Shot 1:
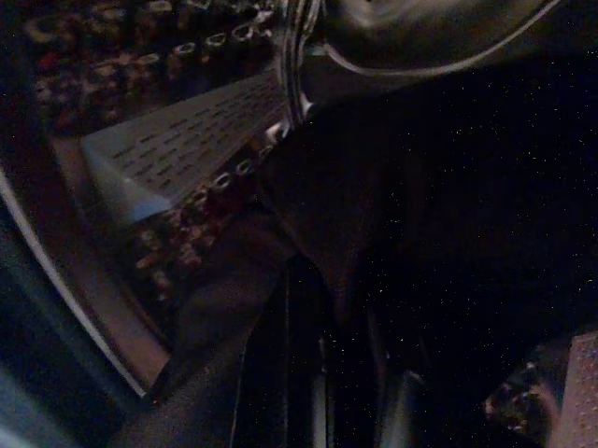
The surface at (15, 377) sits 163 millimetres from the camera.
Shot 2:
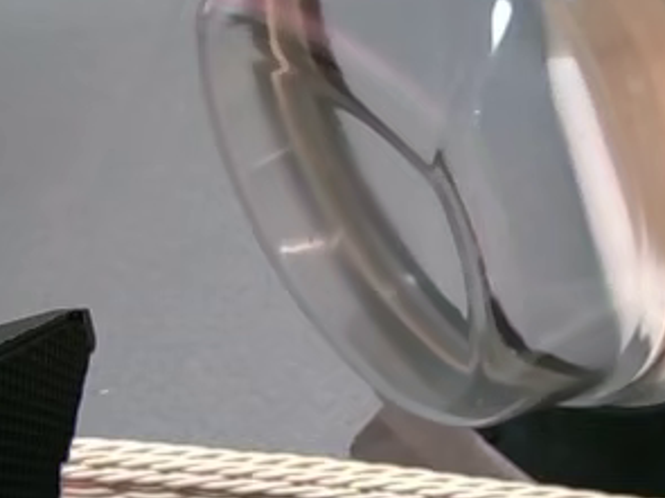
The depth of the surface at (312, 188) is 459 millimetres.
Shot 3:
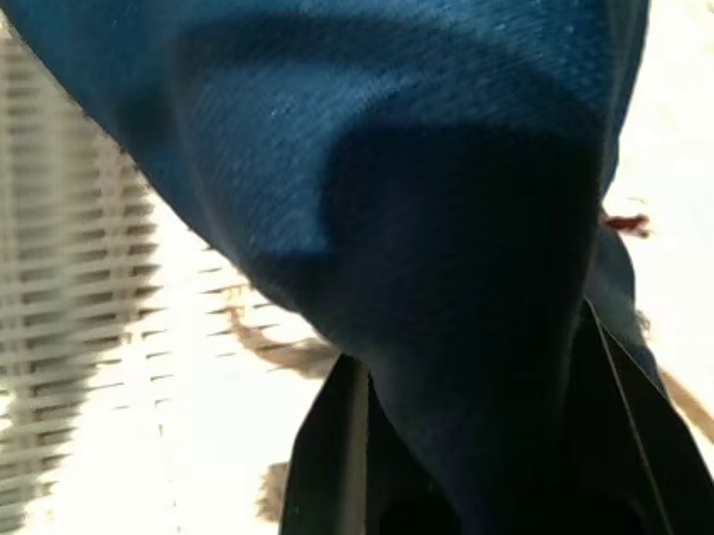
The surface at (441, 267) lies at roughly 58 millimetres from the camera.
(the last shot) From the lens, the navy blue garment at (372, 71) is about 53 millimetres away.
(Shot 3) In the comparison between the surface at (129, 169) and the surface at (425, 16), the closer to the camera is the surface at (425, 16).
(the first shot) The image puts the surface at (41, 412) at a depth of 171 millimetres.
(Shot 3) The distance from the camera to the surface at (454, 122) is 54 millimetres.
